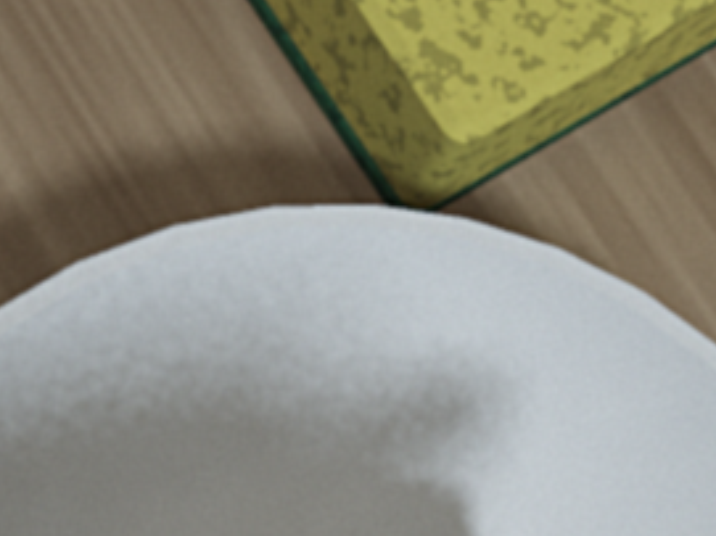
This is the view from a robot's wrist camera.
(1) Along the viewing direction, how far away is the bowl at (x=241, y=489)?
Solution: Roughly 20.1 cm
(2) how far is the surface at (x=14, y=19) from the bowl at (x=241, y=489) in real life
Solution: Roughly 8.6 cm
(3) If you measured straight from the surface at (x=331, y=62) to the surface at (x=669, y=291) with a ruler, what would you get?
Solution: Roughly 7.0 cm
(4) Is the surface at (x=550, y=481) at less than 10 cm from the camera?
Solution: No
